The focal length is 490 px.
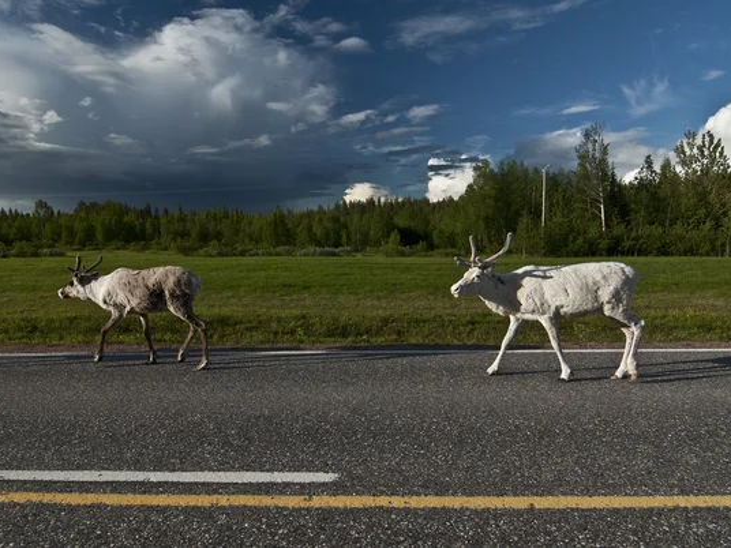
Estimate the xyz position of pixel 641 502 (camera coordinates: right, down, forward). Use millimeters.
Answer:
(2030, 1682, 3601)

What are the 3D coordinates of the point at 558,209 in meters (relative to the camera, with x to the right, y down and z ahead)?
(22.94, -7.69, 58.12)

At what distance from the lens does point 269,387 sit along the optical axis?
259 inches

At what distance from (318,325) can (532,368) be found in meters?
5.62

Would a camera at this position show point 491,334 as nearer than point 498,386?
No

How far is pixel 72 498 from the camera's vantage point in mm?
3700

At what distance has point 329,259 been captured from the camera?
37.6 m

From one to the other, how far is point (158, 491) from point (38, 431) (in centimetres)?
215

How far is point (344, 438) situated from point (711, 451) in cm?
333

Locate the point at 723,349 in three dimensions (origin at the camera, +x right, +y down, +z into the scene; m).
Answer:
(6.25, 1.32, 8.57)

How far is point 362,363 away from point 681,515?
5.04m

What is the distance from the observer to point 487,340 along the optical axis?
1018 cm

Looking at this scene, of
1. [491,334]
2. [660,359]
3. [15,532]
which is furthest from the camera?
[491,334]

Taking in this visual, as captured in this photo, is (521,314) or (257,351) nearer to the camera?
(521,314)

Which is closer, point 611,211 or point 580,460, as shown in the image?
point 580,460

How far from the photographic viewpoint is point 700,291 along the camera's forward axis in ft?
63.6

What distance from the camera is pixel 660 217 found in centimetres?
5839

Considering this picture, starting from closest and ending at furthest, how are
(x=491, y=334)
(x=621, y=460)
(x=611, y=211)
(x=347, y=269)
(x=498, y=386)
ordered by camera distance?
(x=621, y=460) < (x=498, y=386) < (x=491, y=334) < (x=347, y=269) < (x=611, y=211)

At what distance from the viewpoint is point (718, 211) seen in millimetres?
52738

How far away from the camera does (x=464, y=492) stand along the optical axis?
374cm

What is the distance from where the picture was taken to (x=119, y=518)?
3.44 metres

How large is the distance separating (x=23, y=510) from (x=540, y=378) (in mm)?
5967

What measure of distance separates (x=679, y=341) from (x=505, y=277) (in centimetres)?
480
